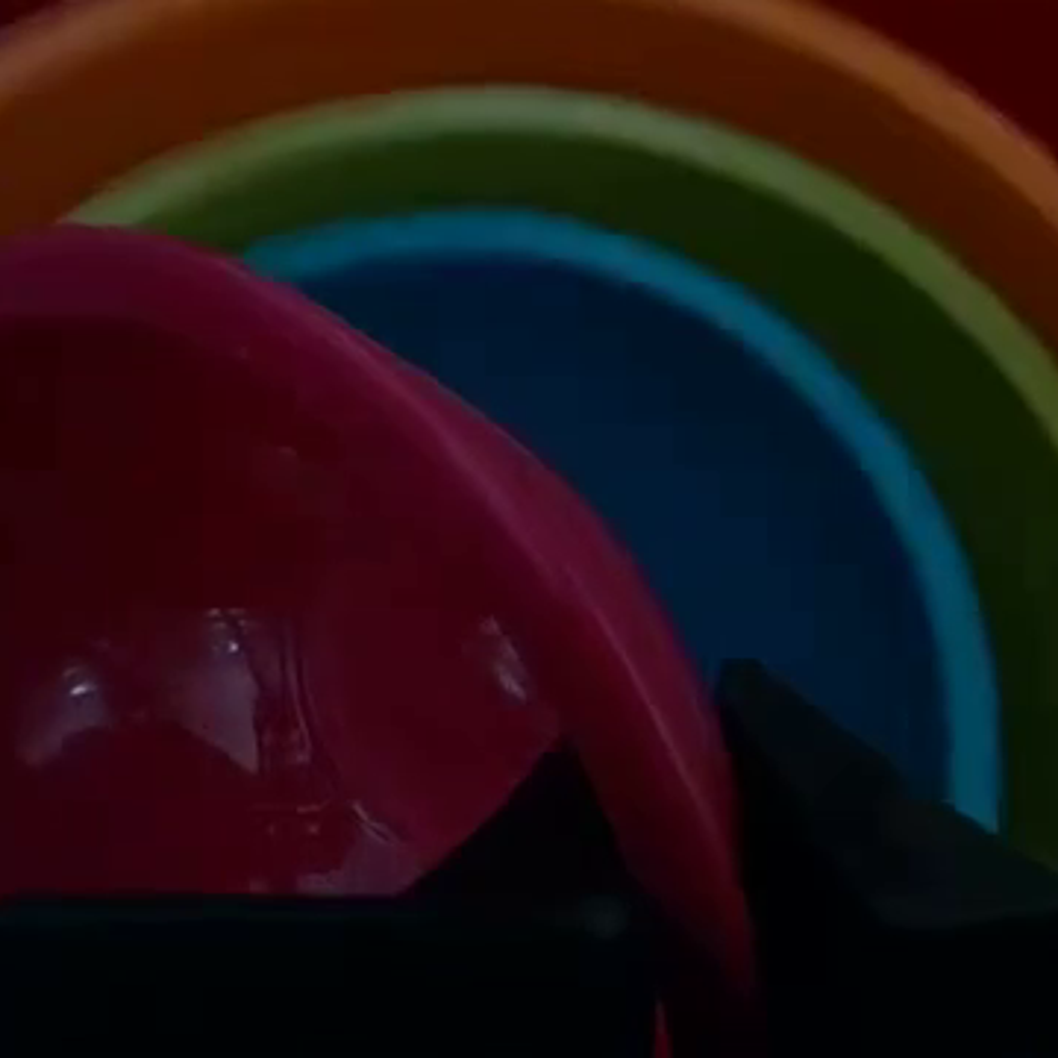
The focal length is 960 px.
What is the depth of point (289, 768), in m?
0.13
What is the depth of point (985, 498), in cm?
14.0
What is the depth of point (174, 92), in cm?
15.4
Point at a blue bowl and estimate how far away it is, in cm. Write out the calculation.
Location: (648, 377)
Edges: (431, 213), (995, 720)
Apparent span = sqrt((995 - 431)^2 + (720 - 213)^2) = 758 px
Actual span ≈ 11.8 cm
Distance from the camera = focal length * actual span / apparent span = 960 * 11.8 / 758 = 14.9 cm
